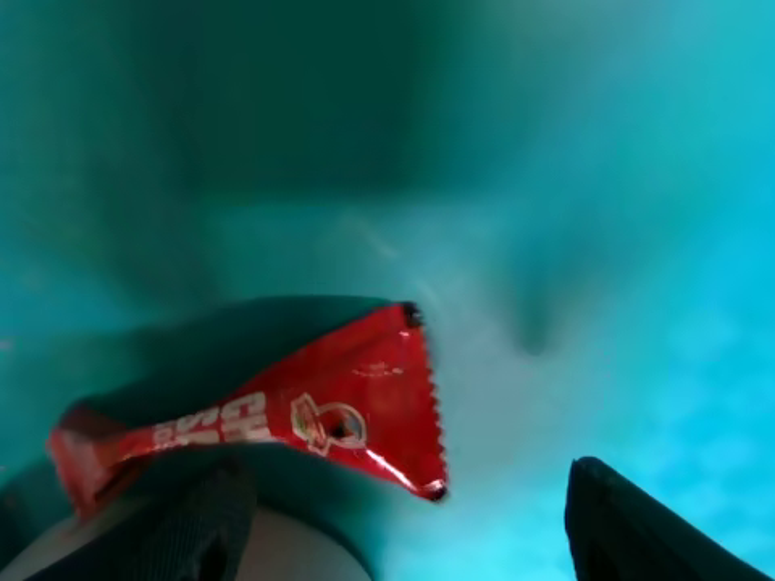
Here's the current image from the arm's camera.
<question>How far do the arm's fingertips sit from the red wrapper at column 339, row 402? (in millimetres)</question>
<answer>18 millimetres.</answer>
